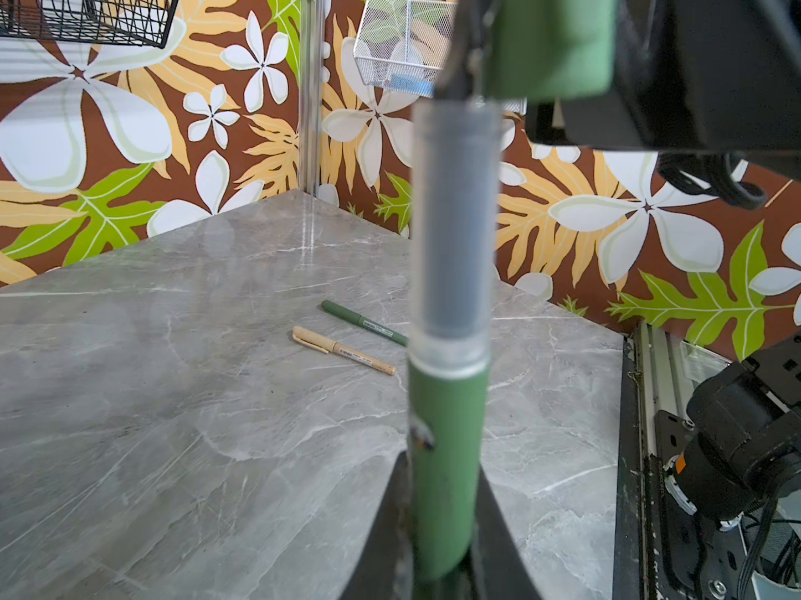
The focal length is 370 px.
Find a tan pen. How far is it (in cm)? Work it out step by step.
Pixel: (309, 338)
Opposite edges: (292, 332), (395, 371)
Size in the image = sqrt((395 - 292)^2 + (371 - 332)^2) = 110 px
True size ≈ 13.5 cm
Depth = focal length * true size / size in the image = 370 * 13.5 / 110 = 45.4 cm
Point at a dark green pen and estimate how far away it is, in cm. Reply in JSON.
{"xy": [332, 308], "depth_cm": 51.6}
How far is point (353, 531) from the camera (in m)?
0.307
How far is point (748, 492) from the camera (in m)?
0.328
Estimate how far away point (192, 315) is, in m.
0.461
